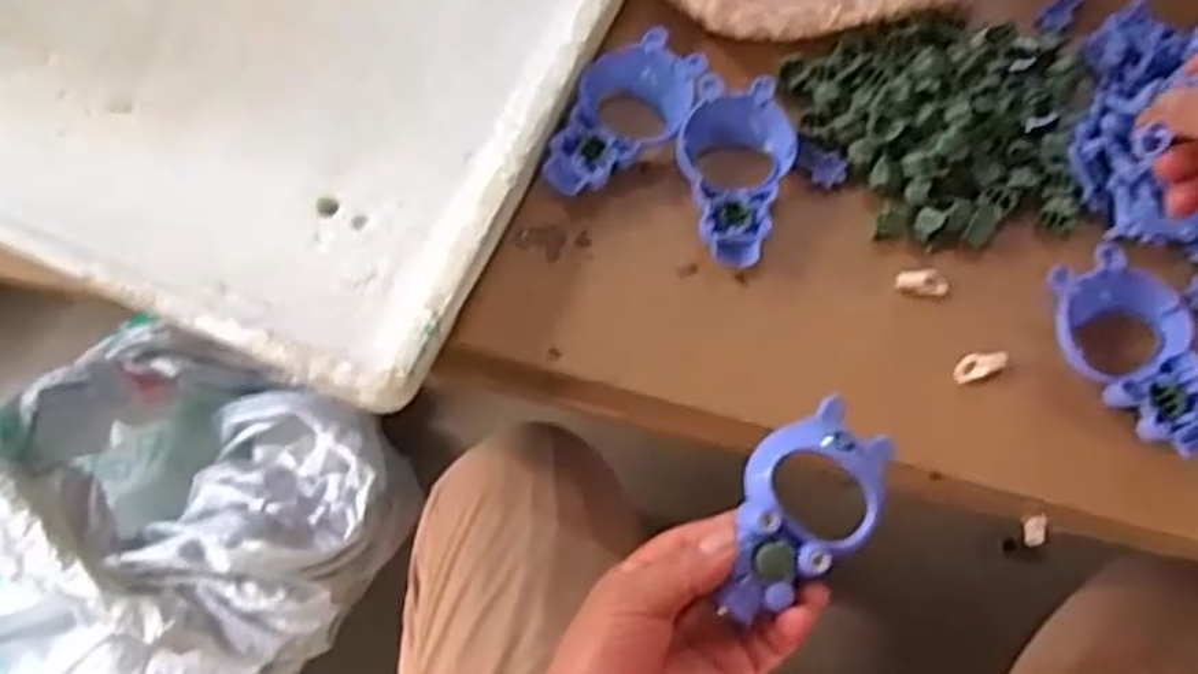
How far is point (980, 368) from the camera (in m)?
0.455
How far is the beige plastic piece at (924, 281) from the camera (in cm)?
47.4
